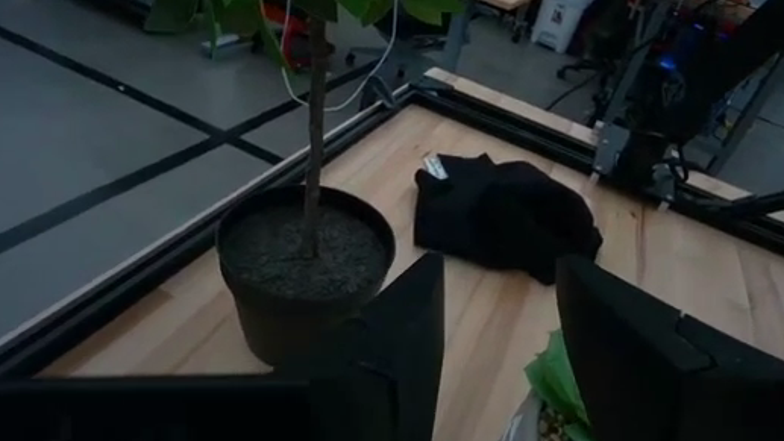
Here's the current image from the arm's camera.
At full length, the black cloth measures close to 21.7 cm.
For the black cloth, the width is 12.1 cm.
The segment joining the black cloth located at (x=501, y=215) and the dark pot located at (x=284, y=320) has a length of 25.7 cm.
